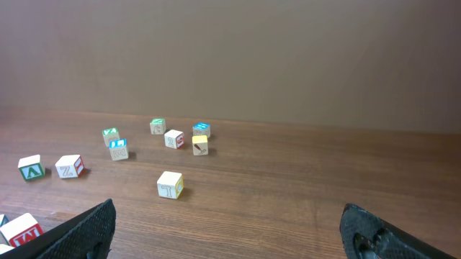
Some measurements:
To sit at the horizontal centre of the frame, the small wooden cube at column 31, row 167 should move right.
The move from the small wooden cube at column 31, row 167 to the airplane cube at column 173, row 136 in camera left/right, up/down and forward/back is 23 centimeters to the right, 5 centimeters up and 9 centimeters forward.
